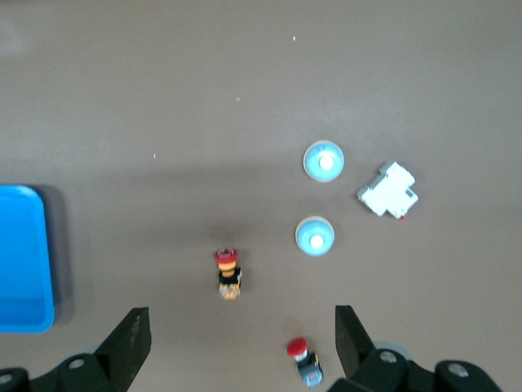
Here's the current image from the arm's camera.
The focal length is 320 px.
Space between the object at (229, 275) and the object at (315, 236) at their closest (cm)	10.0
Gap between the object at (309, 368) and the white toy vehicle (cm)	25.3
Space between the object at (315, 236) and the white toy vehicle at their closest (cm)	6.0
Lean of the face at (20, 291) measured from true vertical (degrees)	90
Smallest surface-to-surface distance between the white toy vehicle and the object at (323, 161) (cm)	4.1
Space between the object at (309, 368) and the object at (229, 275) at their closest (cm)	12.7
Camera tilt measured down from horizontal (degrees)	81
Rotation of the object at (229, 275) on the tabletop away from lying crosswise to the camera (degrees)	83
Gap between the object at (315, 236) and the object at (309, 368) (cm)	15.9
